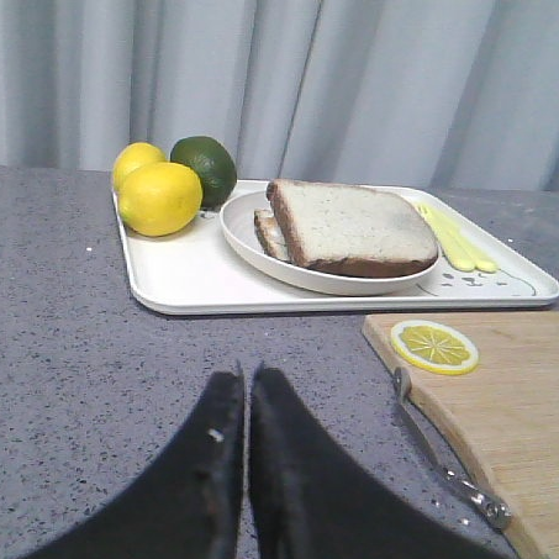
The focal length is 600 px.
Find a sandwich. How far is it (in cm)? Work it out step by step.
Location: (358, 231)
Endpoints: (255, 222), (434, 237)
Size in the image = sqrt((434 - 255)^2 + (237 - 222)^2) = 180 px
Actual size: about 15.7 cm
Depth = focal length * actual size / size in the image = 600 * 15.7 / 180 = 52.3 cm
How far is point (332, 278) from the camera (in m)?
0.451
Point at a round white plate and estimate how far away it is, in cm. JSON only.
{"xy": [237, 215], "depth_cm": 58.2}
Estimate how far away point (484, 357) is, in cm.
40.9
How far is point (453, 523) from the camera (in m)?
0.299
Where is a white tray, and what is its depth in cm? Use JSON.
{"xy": [188, 272], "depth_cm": 48.8}
